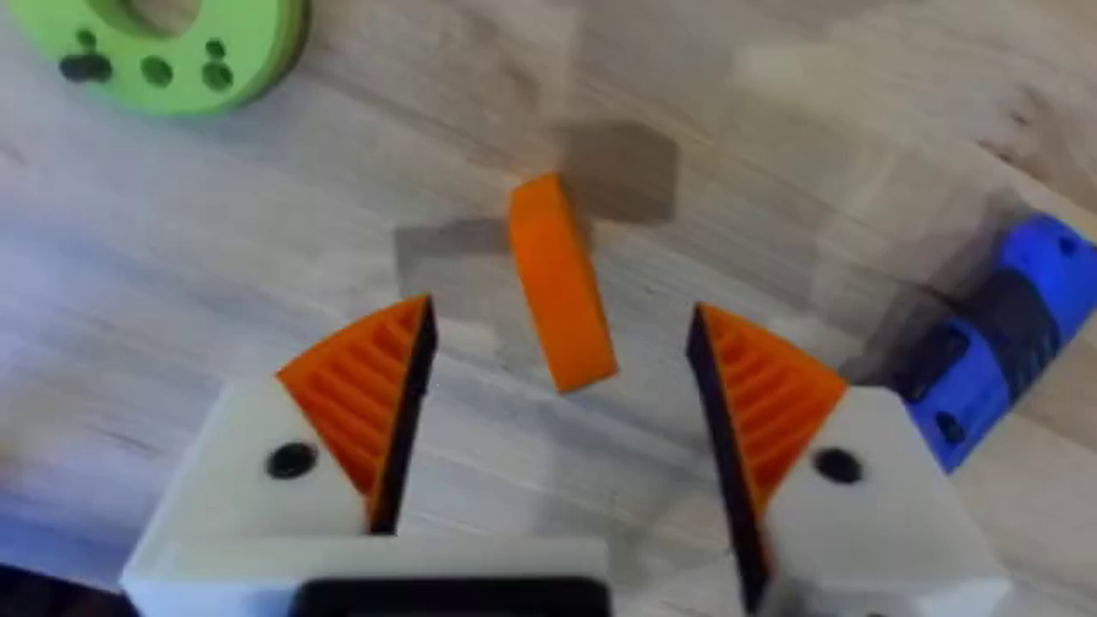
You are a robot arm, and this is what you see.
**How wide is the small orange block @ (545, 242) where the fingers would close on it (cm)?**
2.2

